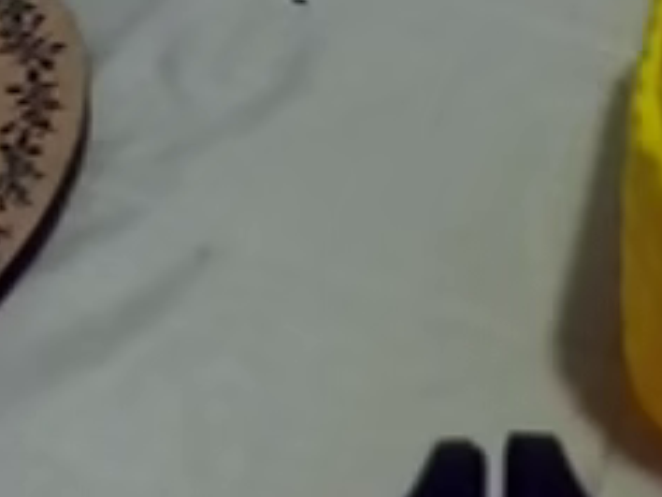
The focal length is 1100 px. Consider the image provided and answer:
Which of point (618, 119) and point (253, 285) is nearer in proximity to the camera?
point (253, 285)

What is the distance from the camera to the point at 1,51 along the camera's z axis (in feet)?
1.359

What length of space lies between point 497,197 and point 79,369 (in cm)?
15.8

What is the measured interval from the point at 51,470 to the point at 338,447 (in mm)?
83

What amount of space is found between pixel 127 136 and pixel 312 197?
7.5 centimetres

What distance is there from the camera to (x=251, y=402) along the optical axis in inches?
12.66

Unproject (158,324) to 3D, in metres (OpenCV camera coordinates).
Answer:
(-0.054, 0.024, 0.340)

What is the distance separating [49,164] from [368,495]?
6.27 inches

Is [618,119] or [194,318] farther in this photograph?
[618,119]

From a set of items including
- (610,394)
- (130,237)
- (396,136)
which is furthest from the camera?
(396,136)

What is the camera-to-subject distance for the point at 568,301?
0.354 m

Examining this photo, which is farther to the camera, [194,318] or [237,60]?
[237,60]

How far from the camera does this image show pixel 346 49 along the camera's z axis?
438 millimetres

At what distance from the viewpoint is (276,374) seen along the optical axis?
32.8cm

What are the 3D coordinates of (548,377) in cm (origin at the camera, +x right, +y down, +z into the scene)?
(6.7, 4.0, 33.1)

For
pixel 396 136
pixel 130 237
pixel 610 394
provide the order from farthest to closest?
1. pixel 396 136
2. pixel 130 237
3. pixel 610 394

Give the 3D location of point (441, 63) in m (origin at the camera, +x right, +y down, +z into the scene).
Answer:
(0.044, -0.074, 0.434)

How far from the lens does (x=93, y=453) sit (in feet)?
1.005

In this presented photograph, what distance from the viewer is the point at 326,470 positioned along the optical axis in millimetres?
307

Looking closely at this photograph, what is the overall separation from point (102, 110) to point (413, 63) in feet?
0.411

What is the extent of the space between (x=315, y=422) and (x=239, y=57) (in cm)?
17.3

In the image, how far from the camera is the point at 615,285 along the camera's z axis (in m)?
0.358

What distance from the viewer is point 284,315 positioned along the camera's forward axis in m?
0.344
